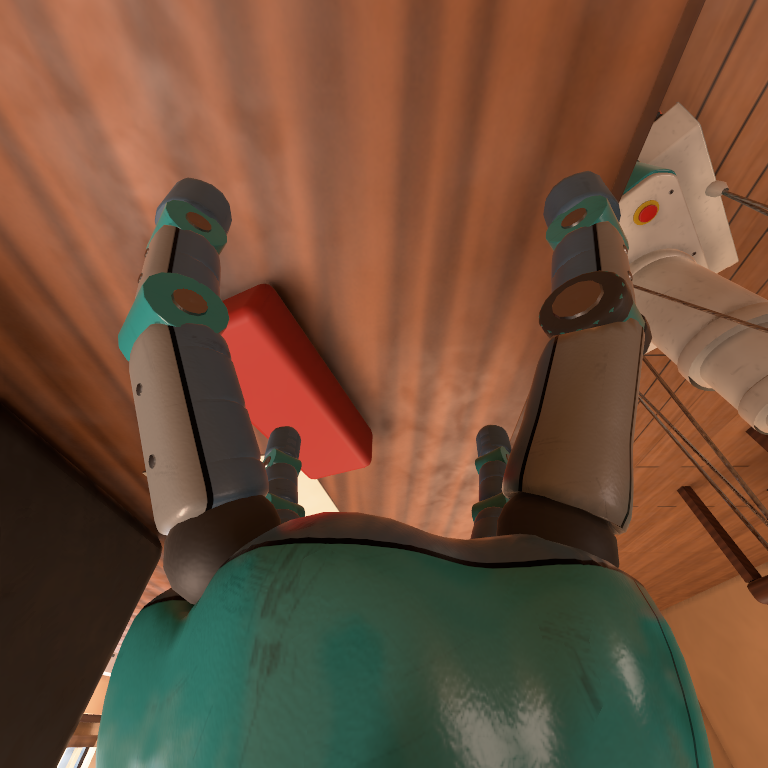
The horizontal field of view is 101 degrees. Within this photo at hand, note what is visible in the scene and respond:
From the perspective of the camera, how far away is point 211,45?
0.14 m

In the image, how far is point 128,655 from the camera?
4.3 centimetres

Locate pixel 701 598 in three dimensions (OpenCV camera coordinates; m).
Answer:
(3.193, 2.157, 3.168)

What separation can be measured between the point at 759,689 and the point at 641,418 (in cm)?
339.6

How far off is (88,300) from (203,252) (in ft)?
0.79

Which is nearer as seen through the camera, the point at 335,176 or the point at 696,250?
the point at 335,176

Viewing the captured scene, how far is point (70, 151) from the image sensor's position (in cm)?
17.1

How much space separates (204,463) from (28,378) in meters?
0.38

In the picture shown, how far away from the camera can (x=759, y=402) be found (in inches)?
18.64

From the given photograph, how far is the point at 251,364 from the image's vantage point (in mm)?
212

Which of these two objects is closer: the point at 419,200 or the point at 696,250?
the point at 419,200

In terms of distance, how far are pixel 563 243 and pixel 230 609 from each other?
0.09 metres

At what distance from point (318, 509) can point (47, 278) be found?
35.8cm

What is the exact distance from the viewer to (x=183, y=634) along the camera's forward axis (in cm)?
3.6

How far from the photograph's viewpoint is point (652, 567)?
2.71 m

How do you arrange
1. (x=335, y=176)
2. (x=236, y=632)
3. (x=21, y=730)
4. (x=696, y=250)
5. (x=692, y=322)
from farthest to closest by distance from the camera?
(x=696, y=250), (x=692, y=322), (x=21, y=730), (x=335, y=176), (x=236, y=632)

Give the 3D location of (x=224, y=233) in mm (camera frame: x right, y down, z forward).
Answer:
(-40, -38, 79)

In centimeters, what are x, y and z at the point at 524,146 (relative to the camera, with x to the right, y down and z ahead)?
(7.5, -12.7, 16.9)

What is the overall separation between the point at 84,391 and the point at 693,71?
1.24m

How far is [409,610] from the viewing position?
0.093ft

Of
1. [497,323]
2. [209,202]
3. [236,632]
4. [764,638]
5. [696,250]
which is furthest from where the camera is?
[764,638]

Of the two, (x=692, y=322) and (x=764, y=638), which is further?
(x=764, y=638)

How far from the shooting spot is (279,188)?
0.18m
